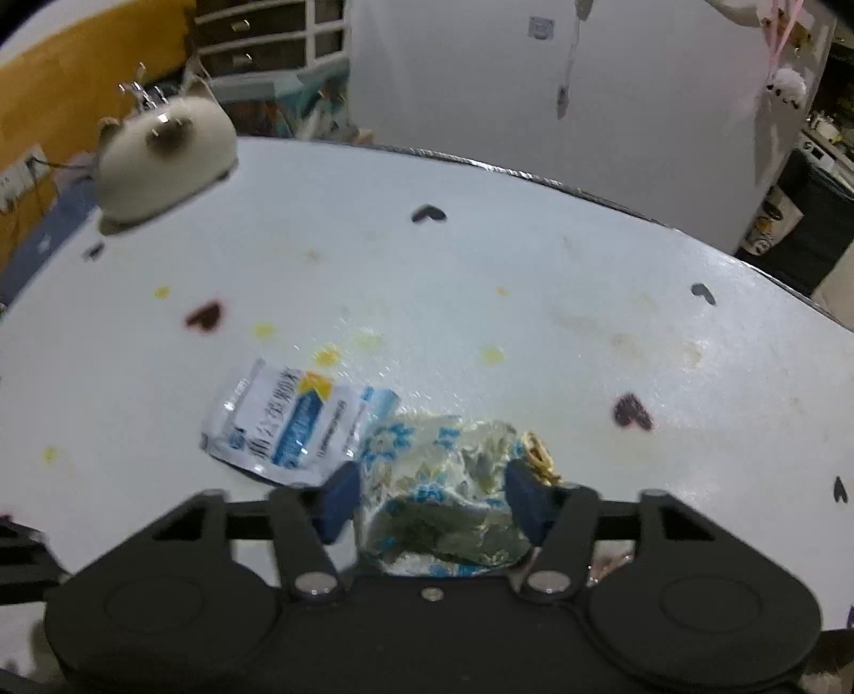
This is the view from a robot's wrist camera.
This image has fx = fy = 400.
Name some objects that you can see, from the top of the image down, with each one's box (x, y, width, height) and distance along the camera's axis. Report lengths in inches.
brown drawer cabinet: [315, 30, 29, 28]; 26.6 in
brown drawer cabinet: [201, 37, 105, 40]; 24.4 in
cream cat-shaped tissue box: [93, 78, 143, 146]; 11.1 in
blue white snack packet: [203, 359, 196, 128]; 7.8 in

